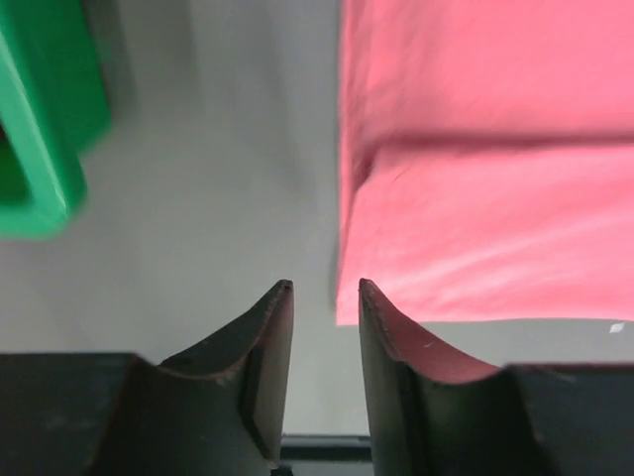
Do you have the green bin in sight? yes
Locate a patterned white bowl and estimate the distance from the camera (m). no patterned white bowl visible
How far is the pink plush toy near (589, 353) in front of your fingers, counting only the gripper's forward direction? pink plush toy not visible
